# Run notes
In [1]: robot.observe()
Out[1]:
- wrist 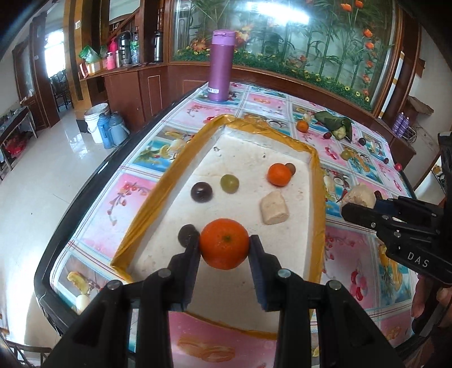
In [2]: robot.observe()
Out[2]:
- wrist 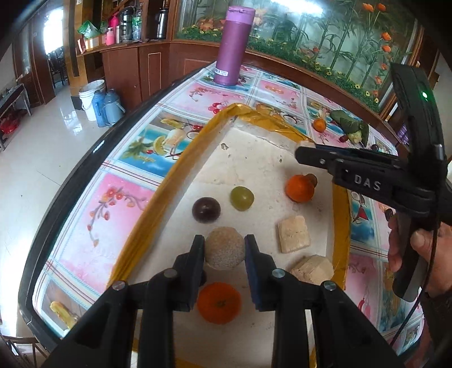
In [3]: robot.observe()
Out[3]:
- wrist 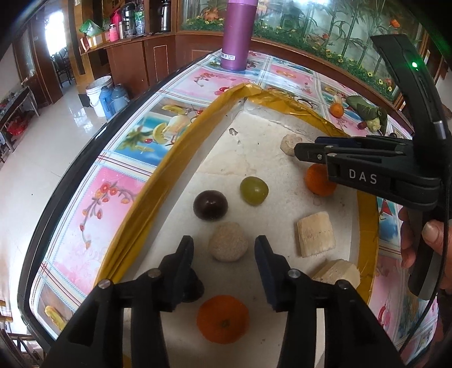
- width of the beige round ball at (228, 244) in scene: 1 inch
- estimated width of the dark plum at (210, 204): 1 inch
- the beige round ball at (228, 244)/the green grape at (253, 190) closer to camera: the beige round ball
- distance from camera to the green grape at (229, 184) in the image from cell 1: 9 inches
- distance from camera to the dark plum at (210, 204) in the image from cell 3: 5 inches
